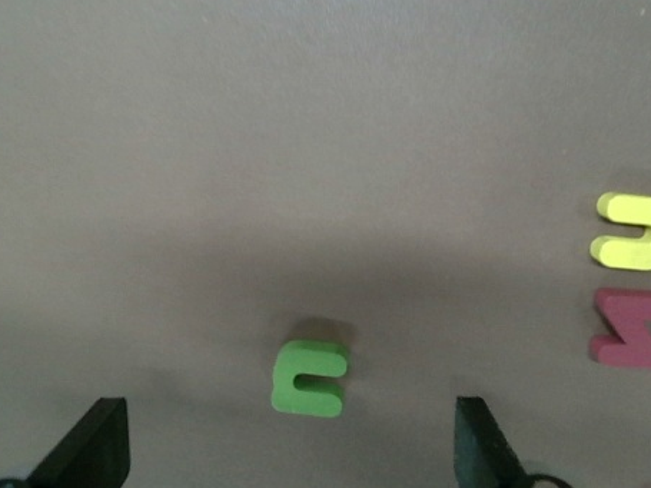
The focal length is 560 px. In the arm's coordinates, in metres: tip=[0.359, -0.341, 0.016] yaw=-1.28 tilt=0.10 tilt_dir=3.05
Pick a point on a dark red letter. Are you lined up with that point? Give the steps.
Dark red letter: at (633, 327)
Spot straight below the gripper: (298, 378)
Error right in the picture ~ 0.108 m
Error up in the picture ~ 0.017 m
Picture right, in the arm's axes = (cos(yaw), sin(yaw)) = (cos(-1.28), sin(-1.28)) = (0.287, -0.958)
Picture up, in the arm's axes = (-sin(yaw), cos(yaw)) = (0.958, 0.287)
Move = error right * picture right + error up * picture up = 0.108 * (0.287, -0.958) + 0.017 * (0.958, 0.287) = (0.047, -0.099) m
Goal = tip + move = (0.359, -0.341) + (0.047, -0.099) = (0.406, -0.440) m
Distance to move = sqrt(0.047**2 + (-0.099)**2) = 0.110 m
Lined up (within 0.02 m)? 0.110 >= 0.02, so no
